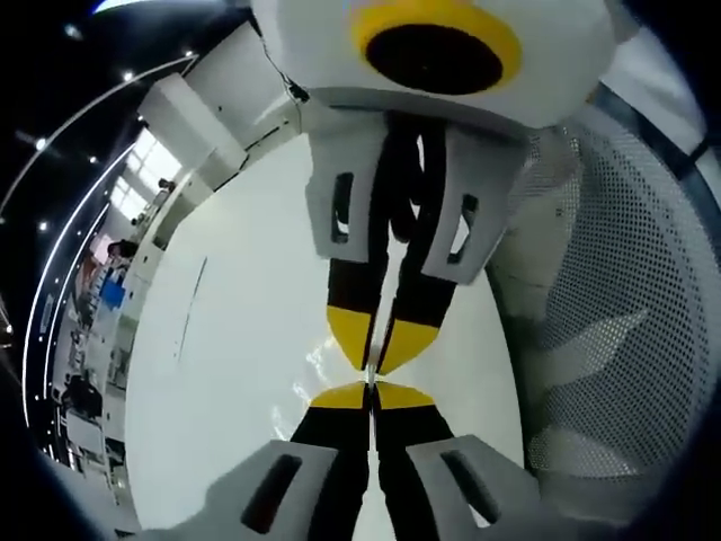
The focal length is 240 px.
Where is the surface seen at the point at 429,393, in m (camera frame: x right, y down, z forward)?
(0.056, 0.109, 0.188)

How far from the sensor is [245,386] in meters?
0.273

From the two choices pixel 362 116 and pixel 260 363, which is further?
pixel 260 363

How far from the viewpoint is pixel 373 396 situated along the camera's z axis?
0.101 meters

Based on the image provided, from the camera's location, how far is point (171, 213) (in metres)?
2.267

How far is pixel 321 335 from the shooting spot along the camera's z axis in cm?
26.7

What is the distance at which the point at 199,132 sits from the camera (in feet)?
9.364

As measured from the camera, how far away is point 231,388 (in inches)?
11.02

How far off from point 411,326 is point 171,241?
126.2 centimetres

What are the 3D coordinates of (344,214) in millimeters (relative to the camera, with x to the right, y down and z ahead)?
(-9, -22, 90)

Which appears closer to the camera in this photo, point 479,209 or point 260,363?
point 479,209

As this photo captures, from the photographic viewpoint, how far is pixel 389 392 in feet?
0.307

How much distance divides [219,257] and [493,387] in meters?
0.582

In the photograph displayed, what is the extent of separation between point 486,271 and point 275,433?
301 millimetres

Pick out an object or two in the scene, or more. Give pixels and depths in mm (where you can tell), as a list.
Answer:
- white table (237, 372): 290 mm
- mesh chair (631, 327)

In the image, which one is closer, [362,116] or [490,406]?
[362,116]

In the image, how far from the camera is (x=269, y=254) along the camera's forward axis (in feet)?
1.294

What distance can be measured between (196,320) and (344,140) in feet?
1.689
